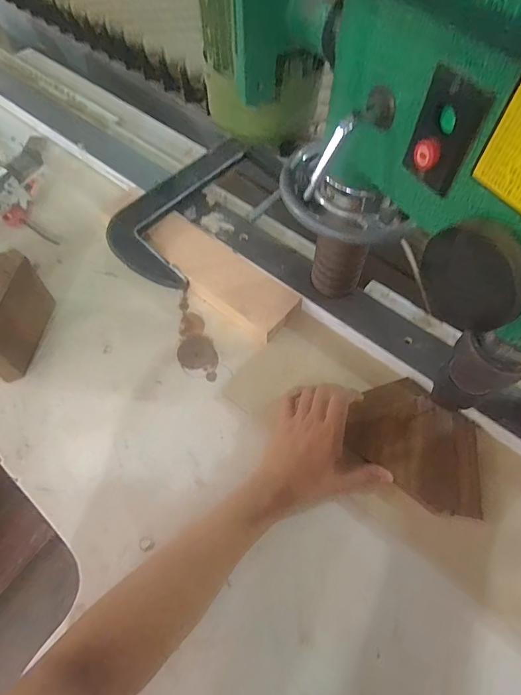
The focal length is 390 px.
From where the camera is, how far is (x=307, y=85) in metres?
0.46

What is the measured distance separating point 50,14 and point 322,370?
1.85m

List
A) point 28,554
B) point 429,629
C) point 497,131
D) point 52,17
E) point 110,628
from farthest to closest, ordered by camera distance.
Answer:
1. point 52,17
2. point 28,554
3. point 429,629
4. point 110,628
5. point 497,131

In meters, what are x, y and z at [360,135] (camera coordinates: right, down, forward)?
(0.087, -0.184, 0.337)

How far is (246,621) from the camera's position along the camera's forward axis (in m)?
0.40

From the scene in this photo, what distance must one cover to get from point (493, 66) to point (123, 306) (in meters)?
0.52

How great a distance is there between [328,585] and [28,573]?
4.068 feet

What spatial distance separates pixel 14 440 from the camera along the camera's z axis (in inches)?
19.43

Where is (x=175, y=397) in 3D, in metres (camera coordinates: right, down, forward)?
(-0.115, 0.068, 0.524)

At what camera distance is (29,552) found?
124.0 cm

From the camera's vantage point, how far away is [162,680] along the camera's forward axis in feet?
1.24

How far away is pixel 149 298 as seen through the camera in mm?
599

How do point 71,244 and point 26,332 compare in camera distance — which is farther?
point 71,244

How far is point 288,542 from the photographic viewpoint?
0.42m

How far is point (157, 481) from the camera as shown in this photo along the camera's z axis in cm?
47.2

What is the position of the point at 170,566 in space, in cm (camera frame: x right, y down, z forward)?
(-8.5, 20.8, 36.8)

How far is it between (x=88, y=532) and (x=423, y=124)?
0.51 meters

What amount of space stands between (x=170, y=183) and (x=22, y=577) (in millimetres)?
1302

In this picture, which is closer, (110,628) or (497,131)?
(497,131)

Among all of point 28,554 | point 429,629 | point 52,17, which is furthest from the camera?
point 52,17

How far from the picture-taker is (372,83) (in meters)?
0.31

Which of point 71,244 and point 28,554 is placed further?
point 28,554

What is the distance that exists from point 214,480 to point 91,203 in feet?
1.73
